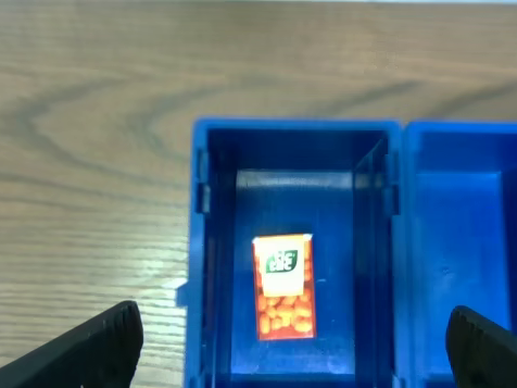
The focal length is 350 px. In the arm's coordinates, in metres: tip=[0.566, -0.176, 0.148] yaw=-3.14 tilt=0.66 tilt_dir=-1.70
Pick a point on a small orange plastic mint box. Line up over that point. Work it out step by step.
Small orange plastic mint box: pixel (284, 260)
Going straight down, the gripper lands at: (279, 292)
Error right in the picture ≈ 0.002 m
Error up in the picture ≈ 0.019 m
Picture right, in the arm's axes = (cos(yaw), sin(yaw)) = (cos(-3.14), sin(-3.14)) = (-1.000, -0.002)
Picture up, in the arm's axes = (-sin(yaw), cos(yaw)) = (0.002, -1.000)
Move = error right * picture right + error up * picture up = 0.002 * (-1.000, -0.002) + 0.019 * (0.002, -1.000) = (-0.002, -0.019) m
New position = tip + move = (0.566, -0.176) + (-0.002, -0.019) = (0.564, -0.195) m
Length of the move = sqrt((-0.002)^2 + (-0.019)^2) = 0.019 m
Lined up already (within 0.02 m)? 0.019 < 0.02, so yes
